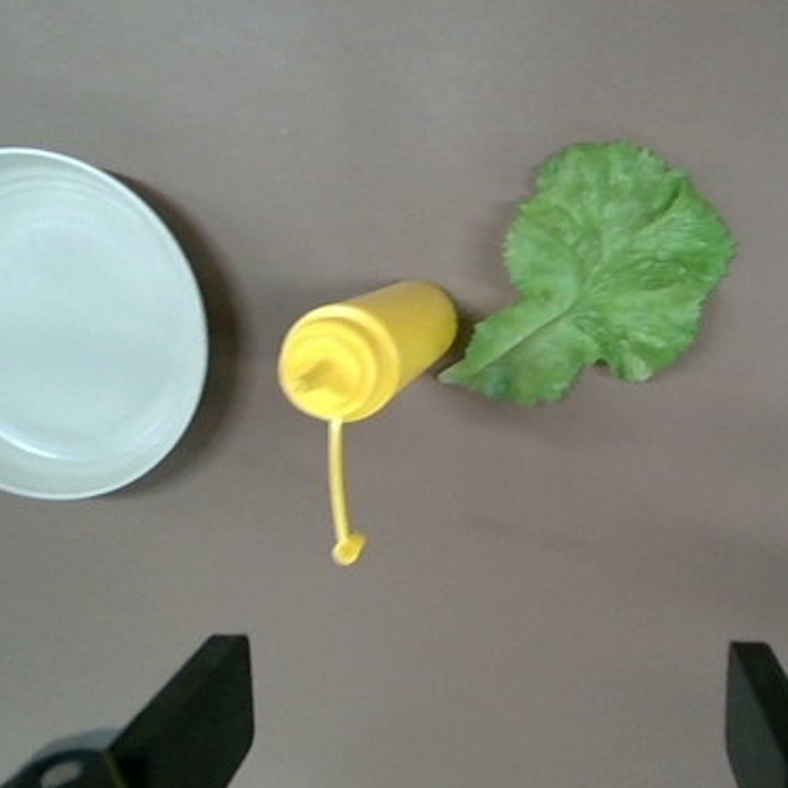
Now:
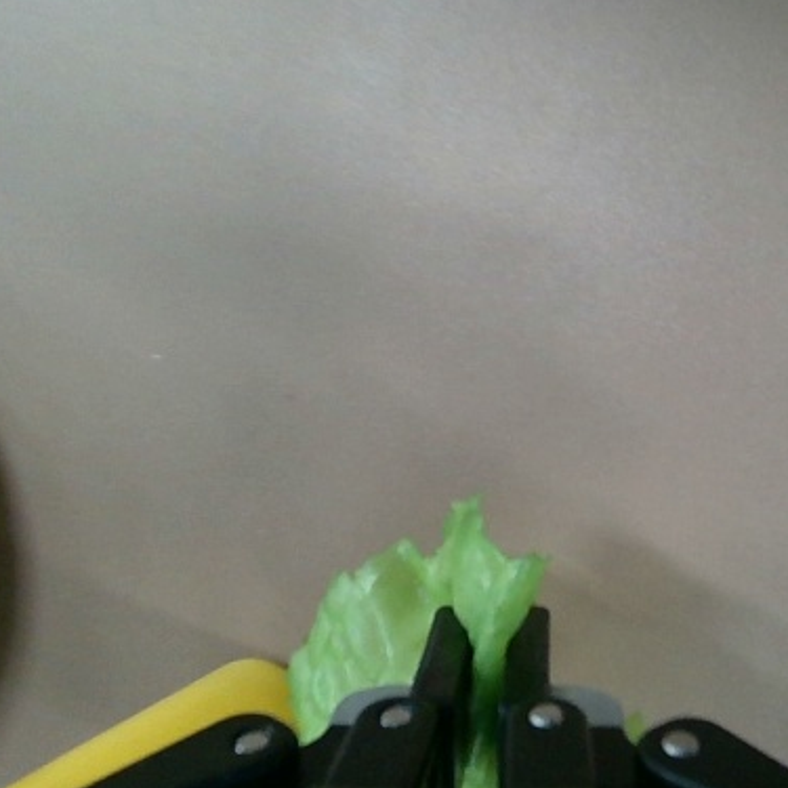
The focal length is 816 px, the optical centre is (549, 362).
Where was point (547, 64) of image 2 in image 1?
out of view
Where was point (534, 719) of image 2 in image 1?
on the gripper
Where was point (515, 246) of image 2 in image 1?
[486, 7]
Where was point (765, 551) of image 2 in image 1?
[655, 131]
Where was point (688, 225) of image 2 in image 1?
out of view
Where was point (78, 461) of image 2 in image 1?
[254, 209]
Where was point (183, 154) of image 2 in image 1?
[267, 3]
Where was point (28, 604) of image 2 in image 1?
[246, 304]
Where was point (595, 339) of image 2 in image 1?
[543, 47]
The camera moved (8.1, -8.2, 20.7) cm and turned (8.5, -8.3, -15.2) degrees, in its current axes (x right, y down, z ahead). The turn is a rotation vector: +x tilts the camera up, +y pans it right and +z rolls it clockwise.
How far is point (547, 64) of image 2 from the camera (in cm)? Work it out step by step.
In image 1: out of view, so can't triangulate
Depth by eye ≈ 23.2 cm
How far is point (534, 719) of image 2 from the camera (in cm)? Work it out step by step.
In image 1: it moves with the camera, so can't triangulate
Depth by eye ≈ 11.7 cm
